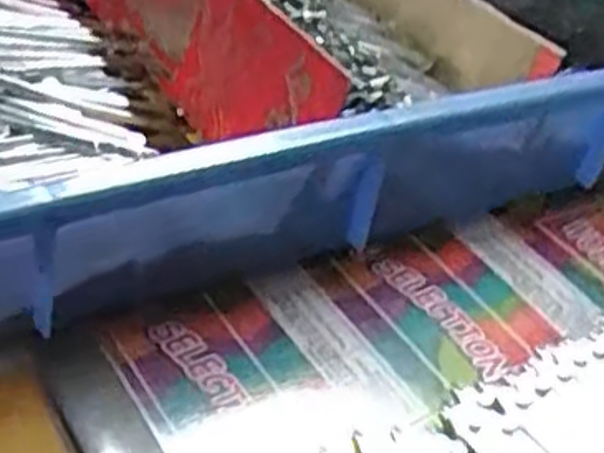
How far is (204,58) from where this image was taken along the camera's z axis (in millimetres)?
490

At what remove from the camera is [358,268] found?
455 mm

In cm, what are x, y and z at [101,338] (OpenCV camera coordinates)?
(-8.0, 4.4, 39.4)

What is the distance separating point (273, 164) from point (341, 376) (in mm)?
90

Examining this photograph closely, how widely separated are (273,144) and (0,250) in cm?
11.0

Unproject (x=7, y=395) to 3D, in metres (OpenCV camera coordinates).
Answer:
(-0.109, 0.062, 0.363)

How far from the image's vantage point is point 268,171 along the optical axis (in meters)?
0.39

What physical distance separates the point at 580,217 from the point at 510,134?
81 millimetres

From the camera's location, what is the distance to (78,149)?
48.2 centimetres

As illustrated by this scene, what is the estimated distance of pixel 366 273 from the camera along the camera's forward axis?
1.493 feet

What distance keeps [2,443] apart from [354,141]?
178 millimetres

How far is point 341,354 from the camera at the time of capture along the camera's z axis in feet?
1.35

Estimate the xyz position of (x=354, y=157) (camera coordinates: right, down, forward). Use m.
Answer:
(0.021, -0.028, 0.412)

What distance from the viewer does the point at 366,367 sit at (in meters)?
0.41

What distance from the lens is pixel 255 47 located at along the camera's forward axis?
47.0 centimetres

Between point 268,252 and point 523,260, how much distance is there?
12.9cm

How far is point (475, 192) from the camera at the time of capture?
1.584ft

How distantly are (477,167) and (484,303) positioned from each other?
0.203 feet
